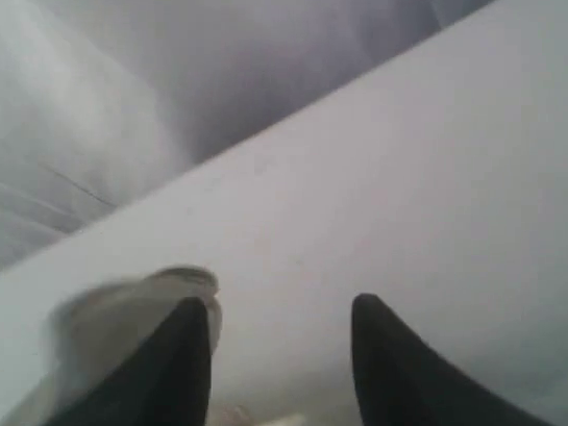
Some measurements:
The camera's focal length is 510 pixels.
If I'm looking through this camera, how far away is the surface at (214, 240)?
40.4 cm
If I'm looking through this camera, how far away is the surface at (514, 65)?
34.6 cm
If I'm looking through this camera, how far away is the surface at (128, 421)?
7.2 cm
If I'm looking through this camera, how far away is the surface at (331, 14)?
44.1 cm
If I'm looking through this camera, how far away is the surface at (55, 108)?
46.1 cm
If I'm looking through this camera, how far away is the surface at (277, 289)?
35.8 cm
